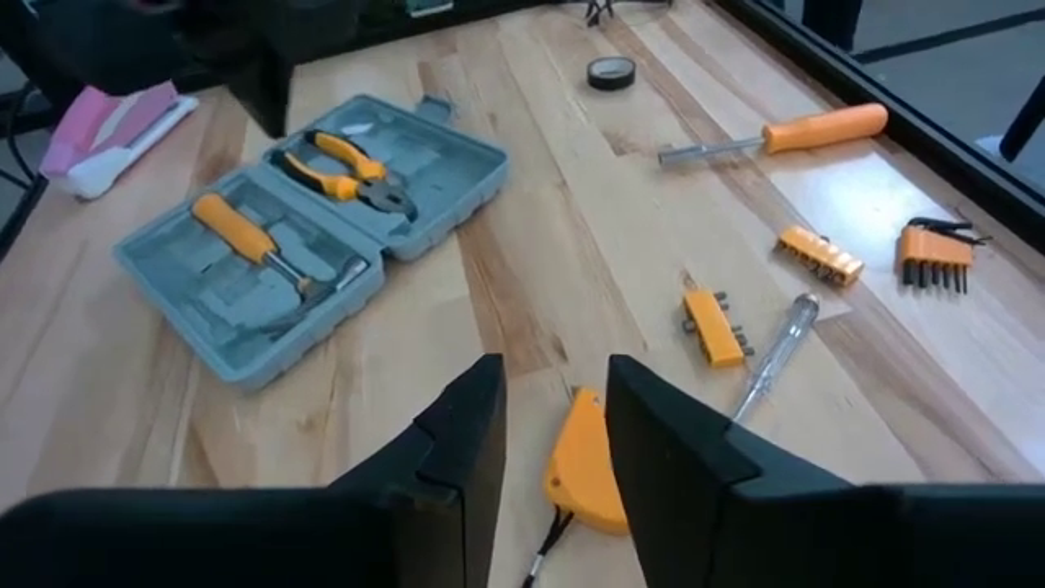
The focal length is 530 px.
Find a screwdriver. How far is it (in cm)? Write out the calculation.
Pixel: (851, 123)
Edge pixels: (661, 161), (886, 116)
Span in pixels = sqrt((886 - 661)^2 + (161 - 116)^2) = 229 px
Physical span: about 16.7 cm
Distance = focal length * physical span / span in pixels = 530 * 16.7 / 229 = 38.7 cm
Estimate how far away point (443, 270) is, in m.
0.37
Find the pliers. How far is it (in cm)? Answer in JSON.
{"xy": [361, 185], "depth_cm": 41.7}
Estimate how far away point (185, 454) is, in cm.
30.6
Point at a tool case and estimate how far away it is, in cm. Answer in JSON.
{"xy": [219, 294], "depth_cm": 36.5}
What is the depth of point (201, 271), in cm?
38.4
